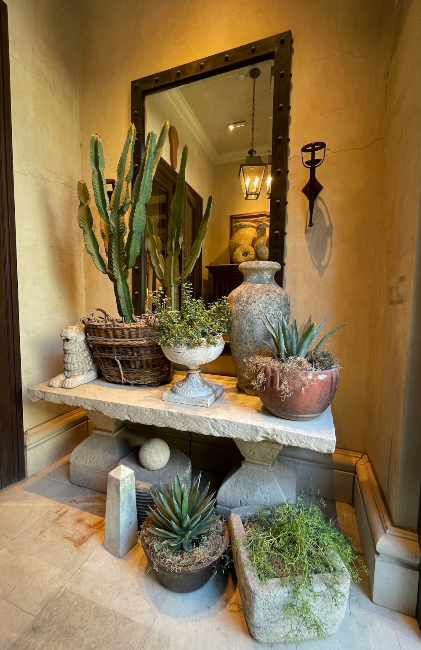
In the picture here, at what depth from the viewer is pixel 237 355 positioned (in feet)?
4.11

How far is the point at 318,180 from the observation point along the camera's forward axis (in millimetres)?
1294

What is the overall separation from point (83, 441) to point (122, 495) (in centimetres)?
59

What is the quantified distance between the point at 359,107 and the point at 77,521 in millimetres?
2109

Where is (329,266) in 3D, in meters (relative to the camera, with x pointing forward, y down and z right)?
(1.31, -0.26, 0.54)

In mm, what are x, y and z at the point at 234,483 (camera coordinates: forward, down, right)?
(1164, 632, 97)

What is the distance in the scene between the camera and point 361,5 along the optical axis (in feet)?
3.93

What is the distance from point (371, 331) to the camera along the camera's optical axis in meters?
1.27

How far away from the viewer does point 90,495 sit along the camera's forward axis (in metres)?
1.38

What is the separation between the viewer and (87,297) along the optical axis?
1.88m

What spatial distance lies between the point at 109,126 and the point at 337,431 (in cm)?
209

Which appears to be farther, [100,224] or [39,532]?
[100,224]

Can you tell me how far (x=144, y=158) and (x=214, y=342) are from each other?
925mm

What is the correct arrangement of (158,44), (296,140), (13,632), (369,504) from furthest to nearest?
(158,44) → (296,140) → (369,504) → (13,632)

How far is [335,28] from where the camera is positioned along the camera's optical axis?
1238mm

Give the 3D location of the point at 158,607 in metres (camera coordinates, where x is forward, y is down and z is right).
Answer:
(0.89, 0.86, -0.16)

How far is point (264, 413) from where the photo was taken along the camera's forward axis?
105 cm

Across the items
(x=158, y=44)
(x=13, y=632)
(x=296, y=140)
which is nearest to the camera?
(x=13, y=632)

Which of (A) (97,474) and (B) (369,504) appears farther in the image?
(A) (97,474)

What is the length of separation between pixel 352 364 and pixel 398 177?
756 millimetres

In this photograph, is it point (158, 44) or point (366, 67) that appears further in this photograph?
point (158, 44)

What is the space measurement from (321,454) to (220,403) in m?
0.61

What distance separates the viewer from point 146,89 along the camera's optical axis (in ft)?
5.15
